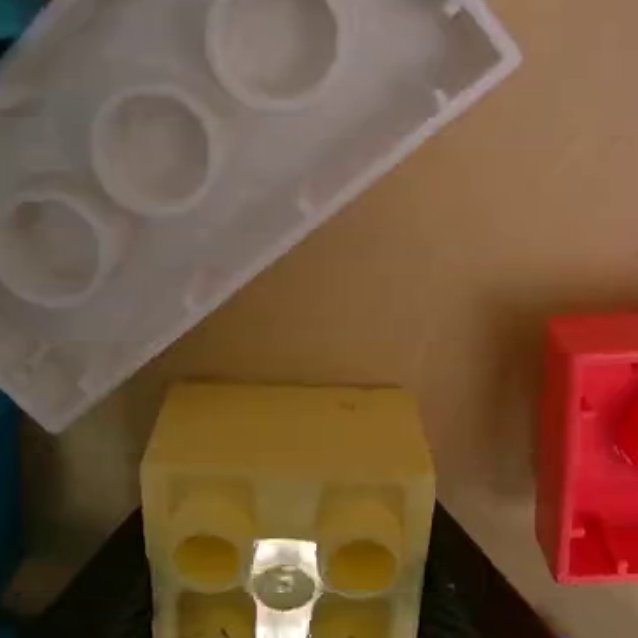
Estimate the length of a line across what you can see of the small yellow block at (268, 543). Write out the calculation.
Real size ≈ 3.1 cm
Edge pixels: (148, 542), (428, 546)
Size in pixels = sqrt((428 - 148)^2 + (546 - 542)^2) = 280 px
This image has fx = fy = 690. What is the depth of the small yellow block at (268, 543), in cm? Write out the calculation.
Depth = focal length * real size / size in pixels = 690 * 3.1 / 280 = 7.6 cm
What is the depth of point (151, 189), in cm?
7.1
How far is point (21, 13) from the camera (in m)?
0.066
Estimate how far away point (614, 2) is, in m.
0.072
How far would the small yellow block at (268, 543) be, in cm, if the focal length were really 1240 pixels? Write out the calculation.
Depth = focal length * real size / size in pixels = 1240 * 3.1 / 280 = 13.7 cm
